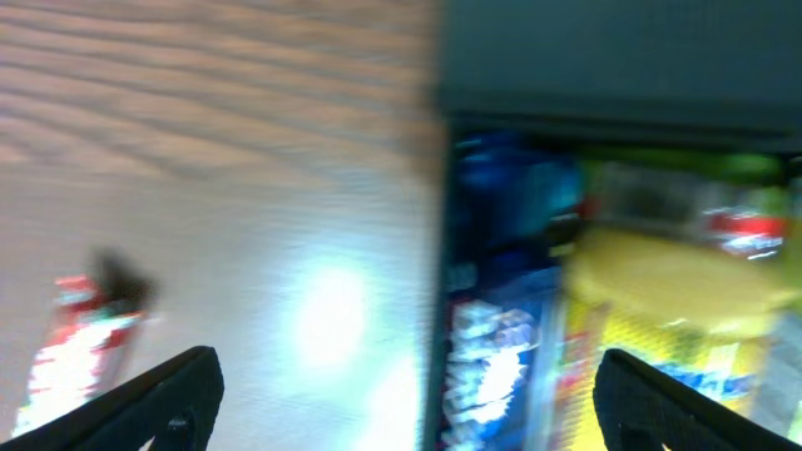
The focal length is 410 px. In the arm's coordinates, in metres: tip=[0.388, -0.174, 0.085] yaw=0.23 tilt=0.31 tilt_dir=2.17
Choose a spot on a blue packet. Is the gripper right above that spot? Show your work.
Blue packet: pixel (503, 312)
Spot straight below the gripper: (426, 267)
Error right in the picture ≈ 0.029 m
Error up in the picture ≈ -0.002 m
Picture right, in the arm's axes = (cos(yaw), sin(yaw)) = (cos(0.23), sin(0.23)) = (0.974, 0.228)
Picture up, in the arm's axes = (-sin(yaw), cos(yaw)) = (-0.228, 0.974)
Move = error right * picture right + error up * picture up = 0.029 * (0.974, 0.228) + (-0.002) * (-0.228, 0.974) = (0.029, 0.005) m
New position = tip + move = (0.388, -0.174) + (0.029, 0.005) = (0.417, -0.169) m
Distance to move = sqrt(0.029^2 + 0.005^2) = 0.029 m
Lined up (within 0.02 m)? 0.029 >= 0.02, so no
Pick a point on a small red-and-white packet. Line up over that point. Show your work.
Small red-and-white packet: pixel (73, 353)
Spot straight below the gripper: (426, 267)
Error right in the picture ≈ -0.175 m
Error up in the picture ≈ -0.048 m
Picture right, in the arm's axes = (cos(yaw), sin(yaw)) = (cos(0.23), sin(0.23)) = (0.974, 0.228)
Picture up, in the arm's axes = (-sin(yaw), cos(yaw)) = (-0.228, 0.974)
Move = error right * picture right + error up * picture up = -0.175 * (0.974, 0.228) + (-0.048) * (-0.228, 0.974) = (-0.160, -0.087) m
New position = tip + move = (0.388, -0.174) + (-0.160, -0.087) = (0.228, -0.261) m
Distance to move = sqrt((-0.160)^2 + (-0.087)^2) = 0.182 m
Lined up before the move (within 0.02 m)? 0.182 >= 0.02, so no
